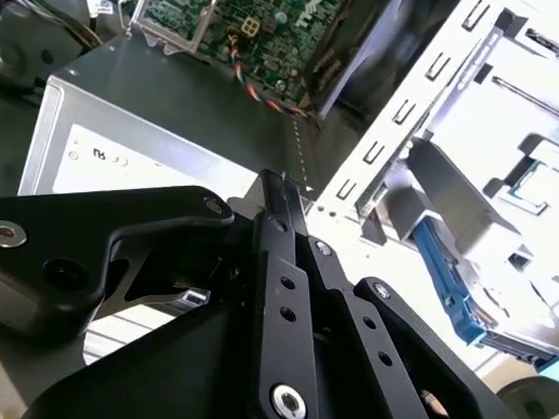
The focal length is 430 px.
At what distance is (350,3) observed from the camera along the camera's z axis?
0.830 feet

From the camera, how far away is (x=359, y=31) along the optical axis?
0.205 meters

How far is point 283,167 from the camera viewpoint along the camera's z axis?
242 millimetres

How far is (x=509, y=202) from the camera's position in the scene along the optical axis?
402 mm

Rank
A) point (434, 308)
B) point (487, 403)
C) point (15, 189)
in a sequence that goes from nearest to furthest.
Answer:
point (487, 403), point (15, 189), point (434, 308)

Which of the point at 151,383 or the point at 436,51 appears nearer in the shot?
the point at 151,383

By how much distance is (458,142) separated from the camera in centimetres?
37.6

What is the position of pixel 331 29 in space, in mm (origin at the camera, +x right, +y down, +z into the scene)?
(32, -111, 266)

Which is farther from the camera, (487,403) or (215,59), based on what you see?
(215,59)

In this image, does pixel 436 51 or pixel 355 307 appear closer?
pixel 355 307

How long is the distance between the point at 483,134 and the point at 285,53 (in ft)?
0.604

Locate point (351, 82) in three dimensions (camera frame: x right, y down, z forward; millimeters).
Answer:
(33, -59, 200)

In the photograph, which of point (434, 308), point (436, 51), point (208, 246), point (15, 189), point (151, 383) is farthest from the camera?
point (434, 308)

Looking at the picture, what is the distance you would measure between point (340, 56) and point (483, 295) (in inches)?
8.24

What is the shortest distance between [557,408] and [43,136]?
247.2 centimetres

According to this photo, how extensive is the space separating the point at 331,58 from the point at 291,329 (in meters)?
0.185

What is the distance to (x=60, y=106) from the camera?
198mm

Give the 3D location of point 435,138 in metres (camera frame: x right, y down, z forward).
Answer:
(0.133, -0.061, 0.373)

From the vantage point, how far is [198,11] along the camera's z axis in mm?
306

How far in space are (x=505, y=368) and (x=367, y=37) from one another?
2097 millimetres

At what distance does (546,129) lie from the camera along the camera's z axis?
0.373m

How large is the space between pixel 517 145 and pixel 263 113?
0.231 meters

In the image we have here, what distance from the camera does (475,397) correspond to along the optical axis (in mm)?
88
